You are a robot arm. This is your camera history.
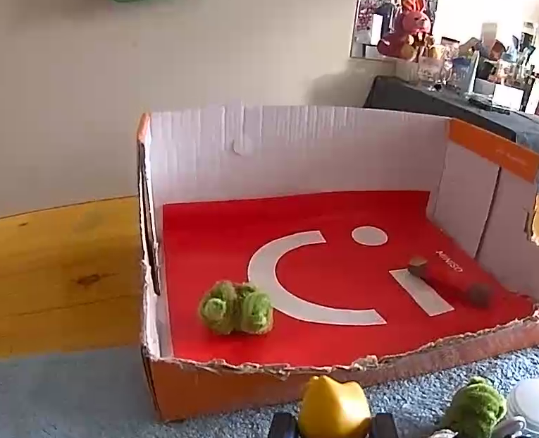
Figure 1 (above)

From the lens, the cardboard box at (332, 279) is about 31.3 cm away.
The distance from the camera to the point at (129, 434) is 18.6 cm.
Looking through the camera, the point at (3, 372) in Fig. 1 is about 21.9 cm away.
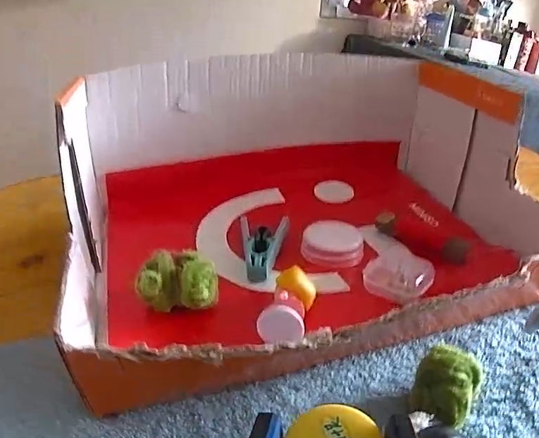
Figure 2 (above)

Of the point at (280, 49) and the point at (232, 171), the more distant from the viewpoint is the point at (280, 49).
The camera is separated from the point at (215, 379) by 17.0 cm.
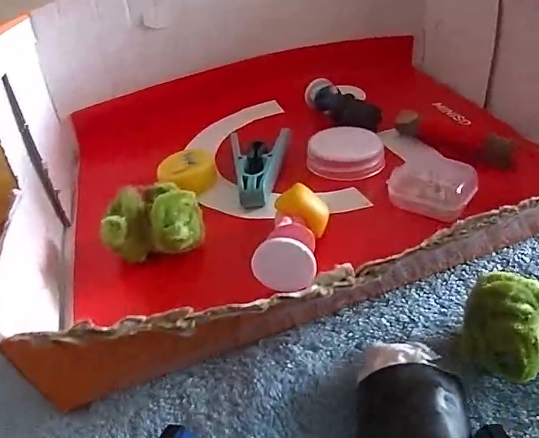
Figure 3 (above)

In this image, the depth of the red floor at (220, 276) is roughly 16.3 cm.
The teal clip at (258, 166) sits 20.9 cm from the camera.
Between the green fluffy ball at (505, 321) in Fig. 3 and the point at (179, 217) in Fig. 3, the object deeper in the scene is the point at (179, 217) in Fig. 3.
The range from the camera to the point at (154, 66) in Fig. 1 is 120.4 cm.
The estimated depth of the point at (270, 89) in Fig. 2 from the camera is 33.5 cm.
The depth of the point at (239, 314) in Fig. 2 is 21.9 cm.
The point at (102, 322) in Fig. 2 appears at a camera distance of 21.3 cm.
